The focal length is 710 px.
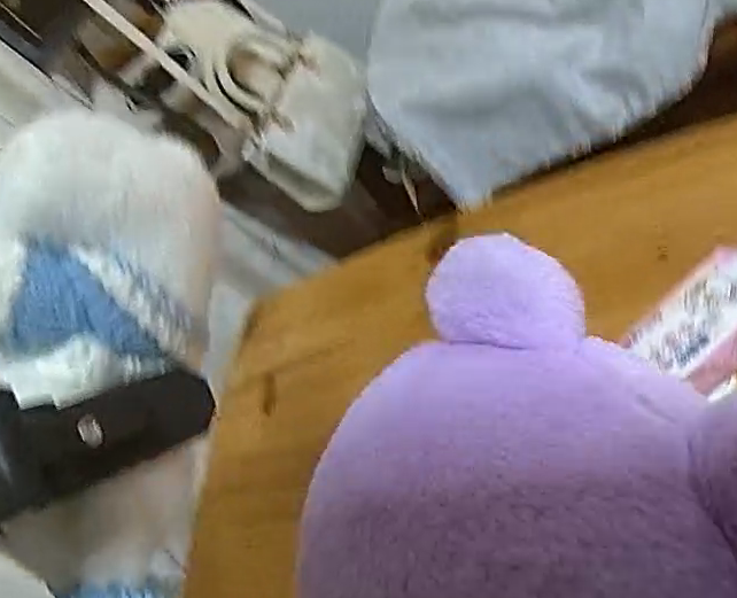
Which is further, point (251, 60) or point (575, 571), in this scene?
point (251, 60)

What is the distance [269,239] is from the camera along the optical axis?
102.2 centimetres

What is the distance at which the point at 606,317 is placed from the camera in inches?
14.16

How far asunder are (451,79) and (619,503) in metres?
0.76

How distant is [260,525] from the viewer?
0.47 m

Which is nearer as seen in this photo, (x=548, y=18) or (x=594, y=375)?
(x=594, y=375)

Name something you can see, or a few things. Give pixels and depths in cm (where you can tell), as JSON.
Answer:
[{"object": "pink packet", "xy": [719, 317]}, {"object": "purple plush", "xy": [615, 592], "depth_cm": 6.7}, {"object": "bear", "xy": [101, 340]}]

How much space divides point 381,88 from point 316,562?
783 mm

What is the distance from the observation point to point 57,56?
0.82 metres

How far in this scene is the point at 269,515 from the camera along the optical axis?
1.533ft

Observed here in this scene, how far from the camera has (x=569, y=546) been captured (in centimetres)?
7.1

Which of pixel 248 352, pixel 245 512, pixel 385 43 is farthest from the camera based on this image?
pixel 385 43

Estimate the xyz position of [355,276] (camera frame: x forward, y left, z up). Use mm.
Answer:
(540, 10, 17)

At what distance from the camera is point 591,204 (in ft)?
1.35

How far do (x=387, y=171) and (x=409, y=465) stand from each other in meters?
0.91

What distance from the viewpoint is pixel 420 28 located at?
0.82 metres

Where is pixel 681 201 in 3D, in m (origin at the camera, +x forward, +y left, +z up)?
(0.367, -0.171, 0.059)

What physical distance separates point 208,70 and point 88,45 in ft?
0.55
